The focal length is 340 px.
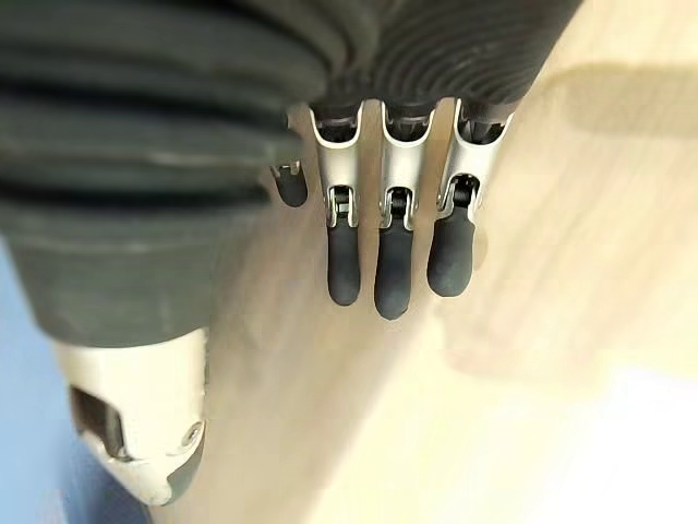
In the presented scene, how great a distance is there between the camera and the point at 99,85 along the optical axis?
0.128 ft

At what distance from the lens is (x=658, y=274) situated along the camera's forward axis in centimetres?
10.7

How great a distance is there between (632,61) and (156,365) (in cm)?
16.9

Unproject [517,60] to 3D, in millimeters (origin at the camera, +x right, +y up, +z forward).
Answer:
(37, 44, 69)

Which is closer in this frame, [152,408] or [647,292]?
[152,408]

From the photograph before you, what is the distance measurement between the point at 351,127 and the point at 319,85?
0.050 metres

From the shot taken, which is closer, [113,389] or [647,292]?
[113,389]

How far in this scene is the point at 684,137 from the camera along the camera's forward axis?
0.105 meters

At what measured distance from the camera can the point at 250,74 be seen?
0.050m

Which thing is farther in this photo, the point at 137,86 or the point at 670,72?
the point at 670,72

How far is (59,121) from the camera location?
0.141 ft

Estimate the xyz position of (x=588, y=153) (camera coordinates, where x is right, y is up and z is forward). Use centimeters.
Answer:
(8.9, 4.4, 11.9)

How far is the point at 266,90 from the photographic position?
0.054 meters

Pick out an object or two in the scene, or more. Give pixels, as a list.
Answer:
- folder (27, 415)

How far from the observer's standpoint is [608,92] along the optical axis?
118mm

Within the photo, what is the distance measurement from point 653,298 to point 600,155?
5.0 cm

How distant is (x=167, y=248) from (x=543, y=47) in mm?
80

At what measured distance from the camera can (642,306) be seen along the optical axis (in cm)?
10.9
